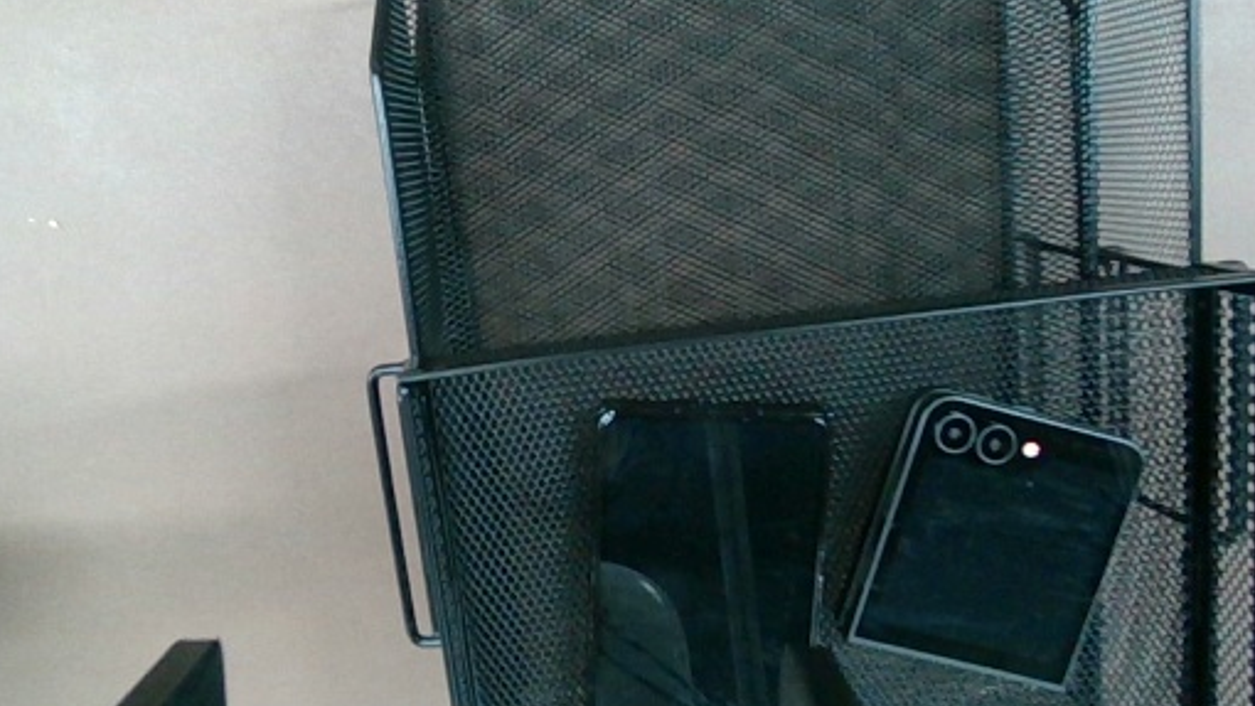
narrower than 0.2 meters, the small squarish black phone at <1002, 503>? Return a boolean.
True

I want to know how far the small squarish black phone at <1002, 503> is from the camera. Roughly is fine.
11 inches, roughly.

